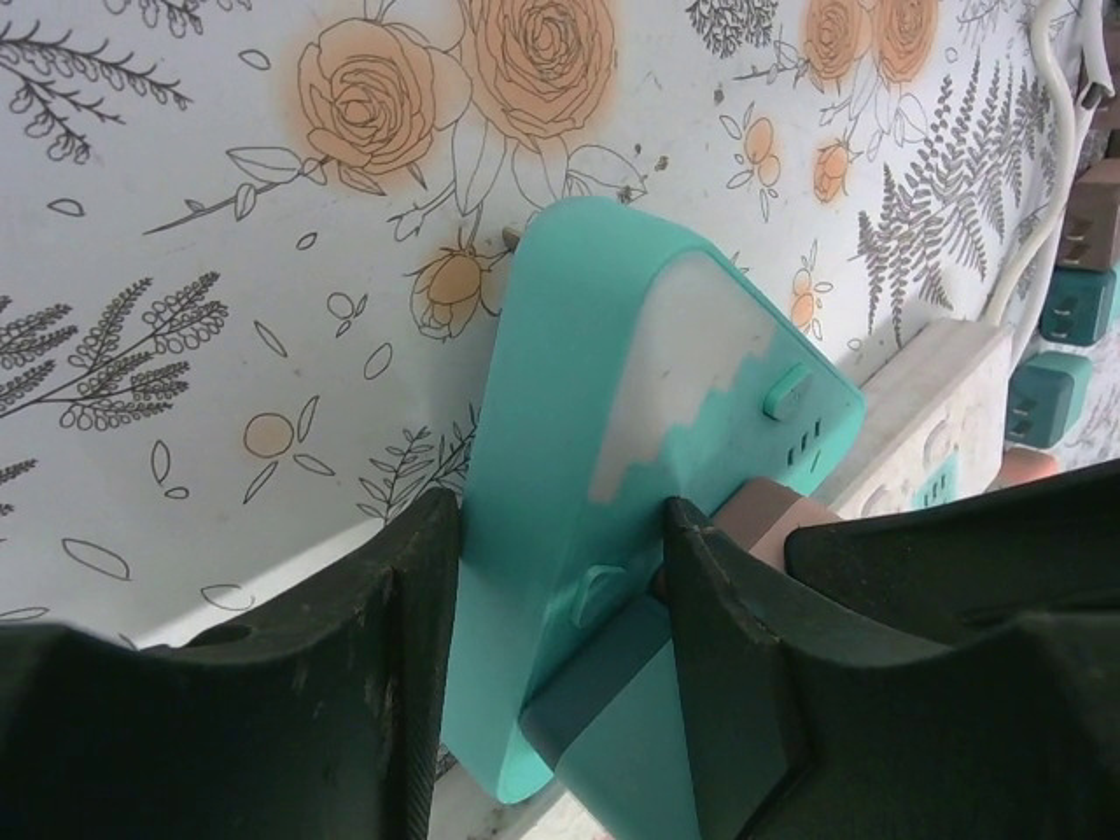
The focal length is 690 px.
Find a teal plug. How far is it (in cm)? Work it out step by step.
Pixel: (1047, 385)
Opposite edges: (1035, 447), (1056, 352)
Span in pixels = sqrt((1056 - 1035)^2 + (447 - 352)^2) = 97 px
Actual span: about 5.3 cm
Distance from the camera = focal length * actual span / span in pixels = 690 * 5.3 / 97 = 37.7 cm
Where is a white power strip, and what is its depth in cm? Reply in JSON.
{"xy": [928, 450], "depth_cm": 24.9}
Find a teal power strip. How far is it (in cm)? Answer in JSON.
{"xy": [651, 380], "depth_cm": 12.3}
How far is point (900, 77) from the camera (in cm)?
22.6
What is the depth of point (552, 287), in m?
0.119
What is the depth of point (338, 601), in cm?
8.7
